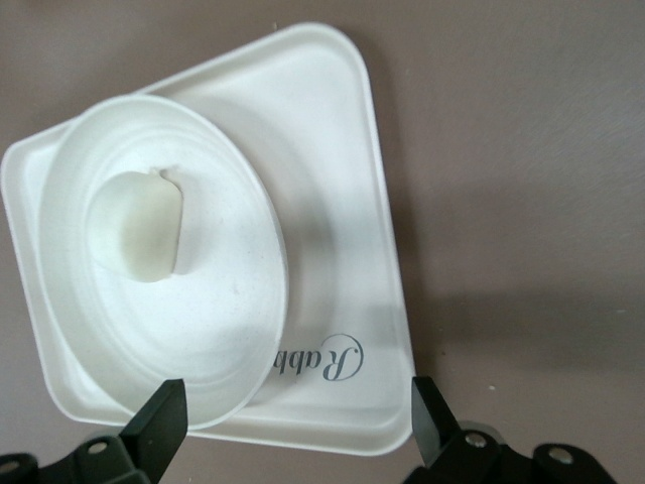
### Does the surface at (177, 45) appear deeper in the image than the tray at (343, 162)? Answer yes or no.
yes

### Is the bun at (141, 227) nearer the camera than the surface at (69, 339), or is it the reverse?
The bun at (141, 227) is in front.

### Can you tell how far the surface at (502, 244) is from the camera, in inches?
Estimated at 6.9 in.

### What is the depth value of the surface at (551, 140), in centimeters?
Looks like 16.3 cm.

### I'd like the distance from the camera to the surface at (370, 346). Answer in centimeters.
The surface at (370, 346) sits about 20.7 cm away.

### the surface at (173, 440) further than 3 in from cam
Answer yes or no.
yes

